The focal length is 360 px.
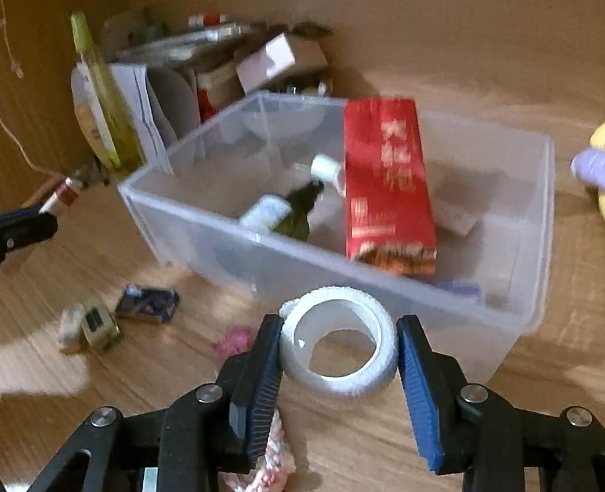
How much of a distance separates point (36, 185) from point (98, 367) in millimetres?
369

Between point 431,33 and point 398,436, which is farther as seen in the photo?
point 431,33

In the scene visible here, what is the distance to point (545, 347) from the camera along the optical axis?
170mm

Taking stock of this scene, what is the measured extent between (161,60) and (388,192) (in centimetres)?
26.5

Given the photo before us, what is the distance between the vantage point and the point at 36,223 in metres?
0.188

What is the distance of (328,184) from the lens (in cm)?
31.6

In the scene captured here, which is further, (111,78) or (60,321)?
(111,78)

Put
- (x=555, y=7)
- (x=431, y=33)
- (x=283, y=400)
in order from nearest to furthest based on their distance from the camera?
(x=283, y=400), (x=555, y=7), (x=431, y=33)

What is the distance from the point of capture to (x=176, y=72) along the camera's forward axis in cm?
32.9

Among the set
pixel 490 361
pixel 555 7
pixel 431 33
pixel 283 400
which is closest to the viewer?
pixel 490 361

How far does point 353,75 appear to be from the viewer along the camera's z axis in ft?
1.211

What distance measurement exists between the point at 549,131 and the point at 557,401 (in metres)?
0.273

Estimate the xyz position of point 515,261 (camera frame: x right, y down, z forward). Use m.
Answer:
(0.147, 0.012, 0.217)

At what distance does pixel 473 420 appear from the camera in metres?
0.066

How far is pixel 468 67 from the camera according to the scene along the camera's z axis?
0.969 feet

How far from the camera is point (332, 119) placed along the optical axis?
0.286m

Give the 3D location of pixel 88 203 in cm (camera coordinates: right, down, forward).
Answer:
(-27.0, -5.0, 39.0)

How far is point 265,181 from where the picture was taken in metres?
0.342

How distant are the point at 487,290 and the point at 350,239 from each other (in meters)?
0.096

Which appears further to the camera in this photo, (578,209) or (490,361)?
(578,209)

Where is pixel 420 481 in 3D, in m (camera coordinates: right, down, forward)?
(0.053, 0.113, 0.137)

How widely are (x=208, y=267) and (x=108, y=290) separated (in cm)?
11.0

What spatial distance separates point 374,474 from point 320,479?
0.026 m
